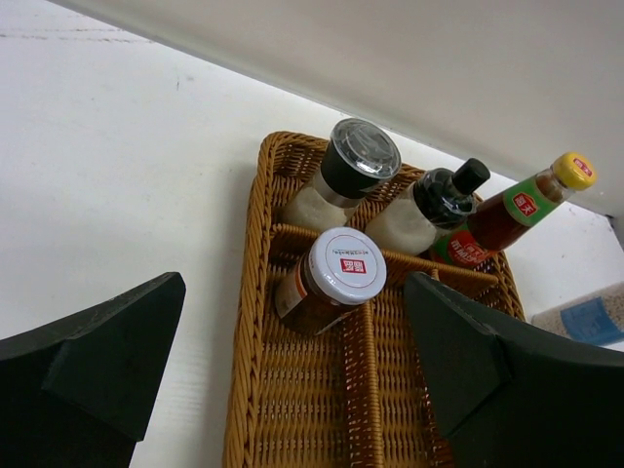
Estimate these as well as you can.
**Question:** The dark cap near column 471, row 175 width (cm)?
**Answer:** I'd put it at 3.1 cm.

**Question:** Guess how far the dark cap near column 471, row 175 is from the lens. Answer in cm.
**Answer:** It's roughly 33.0 cm from the lens.

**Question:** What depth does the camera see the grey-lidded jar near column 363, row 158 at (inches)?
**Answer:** Maybe 11.6 in.

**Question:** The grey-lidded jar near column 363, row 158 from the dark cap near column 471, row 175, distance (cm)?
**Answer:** About 10.7 cm apart.

